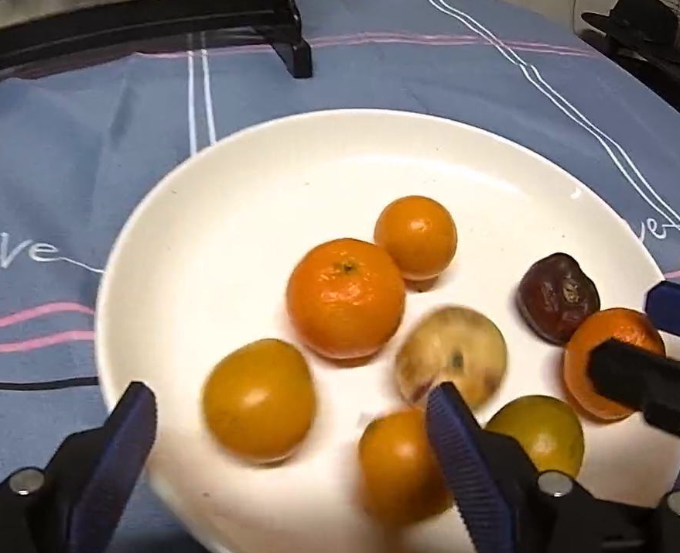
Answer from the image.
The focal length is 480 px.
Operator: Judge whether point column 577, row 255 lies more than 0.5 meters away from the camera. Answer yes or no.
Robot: no
